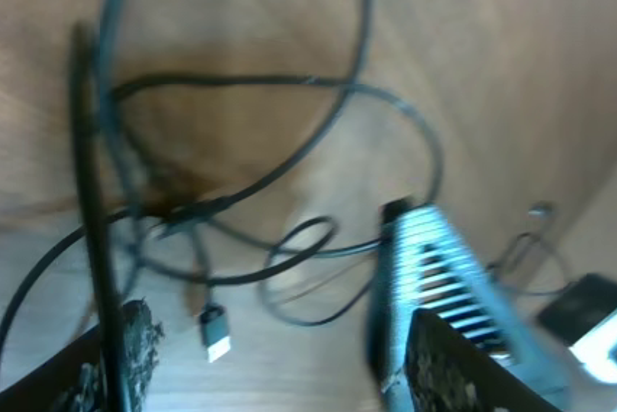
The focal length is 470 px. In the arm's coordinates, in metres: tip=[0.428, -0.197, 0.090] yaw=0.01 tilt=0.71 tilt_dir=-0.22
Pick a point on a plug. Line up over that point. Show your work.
Plug: at (213, 319)
Going straight down, the gripper lands at: (92, 127)
Gap right in the picture ≈ 0.037 m
Gap up in the picture ≈ -0.136 m
Picture right, in the arm's axes = (cos(yaw), sin(yaw)) = (cos(0.01), sin(0.01)) = (1.000, 0.010)
Picture up, in the arm's axes = (-sin(yaw), cos(yaw)) = (-0.010, 1.000)
Move = gap right · picture right + gap up · picture up = 0.037 · (1.000, 0.010) + (-0.136) · (-0.010, 1.000) = (0.038, -0.136) m
Goal = tip + move = (0.428, -0.197) + (0.038, -0.136) = (0.466, -0.333) m
Distance to move = √(0.038² + (-0.136)²) = 0.141 m
Lined up before the move (within 0.02 m)? 0.141 ≥ 0.02, so no
